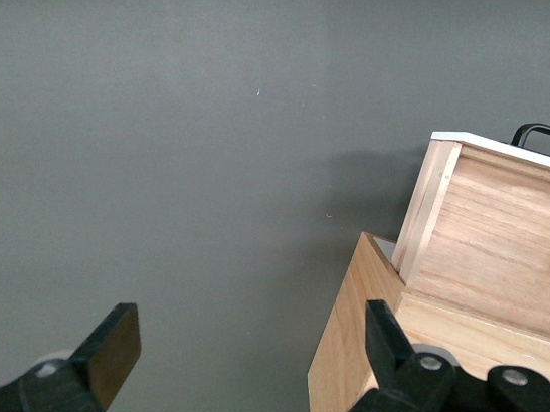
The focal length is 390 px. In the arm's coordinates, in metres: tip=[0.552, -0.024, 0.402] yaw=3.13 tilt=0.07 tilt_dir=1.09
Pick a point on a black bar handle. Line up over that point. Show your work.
Black bar handle: pixel (522, 133)
Spot straight below the gripper: (281, 179)
Offset right in the image ≈ 0.262 m
Offset up in the image ≈ 0.069 m
Image right, in the arm's axes = (cos(yaw), sin(yaw)) = (cos(3.13), sin(3.13)) = (-1.000, 0.012)
Image up, in the arm's axes = (-sin(yaw), cos(yaw)) = (-0.012, -1.000)
Move = offset right · image right + offset up · image up = 0.262 · (-1.000, 0.012) + 0.069 · (-0.012, -1.000) = (-0.263, -0.066) m
New position = tip + move = (0.552, -0.024) + (-0.263, -0.066) = (0.289, -0.090) m
Length of the move = √((-0.263)² + (-0.066)²) = 0.271 m
Lined up before moving (within 0.02 m)? 0.271 ≥ 0.02, so no
